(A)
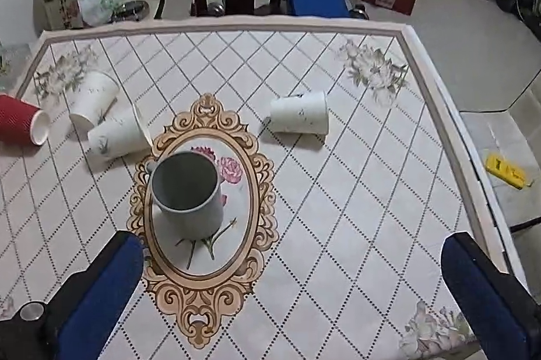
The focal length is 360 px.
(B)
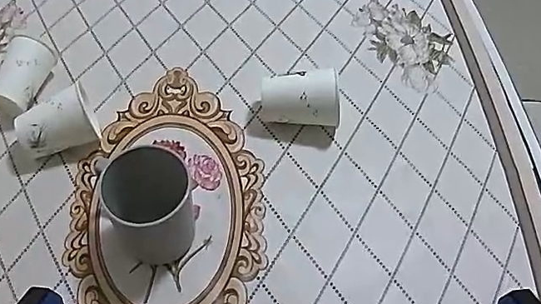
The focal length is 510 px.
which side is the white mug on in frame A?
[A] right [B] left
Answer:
B
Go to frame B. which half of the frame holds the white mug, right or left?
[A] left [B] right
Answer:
A
